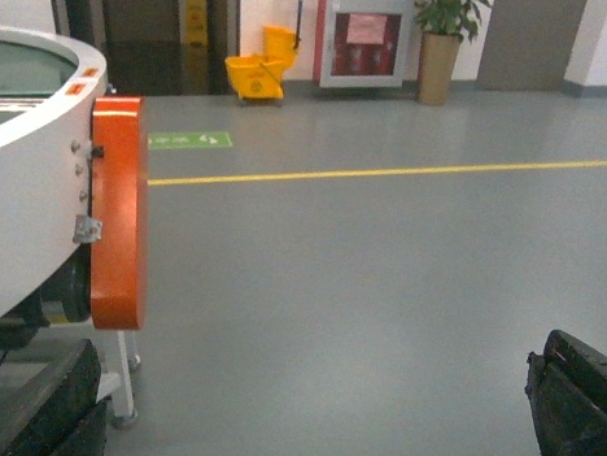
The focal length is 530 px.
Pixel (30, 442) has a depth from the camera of 7 centimetres.
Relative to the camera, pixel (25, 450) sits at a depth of 7 centimetres.
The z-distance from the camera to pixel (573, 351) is 11 centimetres.
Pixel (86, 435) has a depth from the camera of 10 centimetres.
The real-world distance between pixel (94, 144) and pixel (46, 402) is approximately 92 centimetres.
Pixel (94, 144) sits 92 centimetres from the camera.
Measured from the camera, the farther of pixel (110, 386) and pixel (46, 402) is pixel (110, 386).
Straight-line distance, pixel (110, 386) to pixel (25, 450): 127 centimetres.
